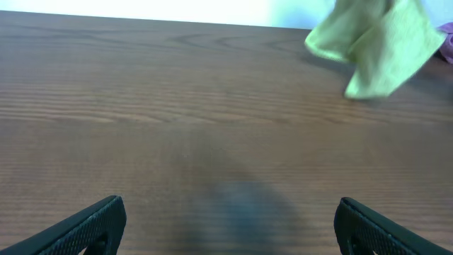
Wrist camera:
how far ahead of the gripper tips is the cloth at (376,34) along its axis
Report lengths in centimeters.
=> 29.5cm
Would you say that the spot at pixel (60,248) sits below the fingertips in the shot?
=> yes
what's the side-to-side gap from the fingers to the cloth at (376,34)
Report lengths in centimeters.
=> right by 22.1cm
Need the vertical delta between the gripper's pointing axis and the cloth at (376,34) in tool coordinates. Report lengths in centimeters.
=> up by 4.8cm
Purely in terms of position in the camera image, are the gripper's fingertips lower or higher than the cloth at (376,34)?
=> lower
